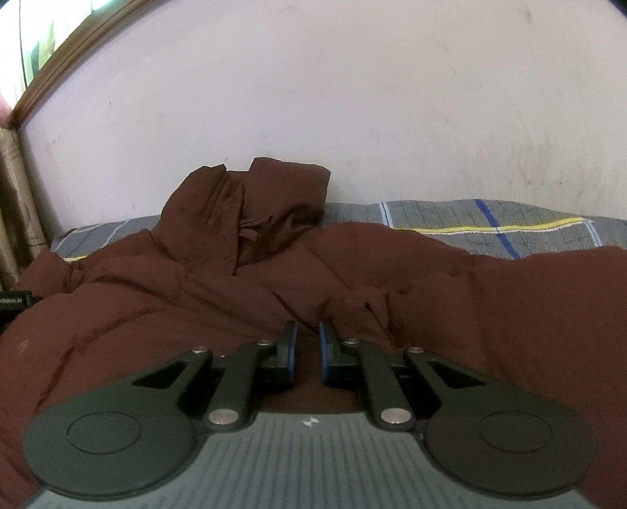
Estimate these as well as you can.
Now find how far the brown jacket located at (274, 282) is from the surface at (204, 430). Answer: 12.3 cm
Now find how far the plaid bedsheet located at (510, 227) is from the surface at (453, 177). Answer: 11.3 cm
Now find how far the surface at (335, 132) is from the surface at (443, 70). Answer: 14.3 cm
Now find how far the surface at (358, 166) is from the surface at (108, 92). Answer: 39.7 cm
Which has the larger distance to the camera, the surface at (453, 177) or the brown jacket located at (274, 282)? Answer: the surface at (453, 177)
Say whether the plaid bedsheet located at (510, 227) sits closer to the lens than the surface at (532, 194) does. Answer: yes
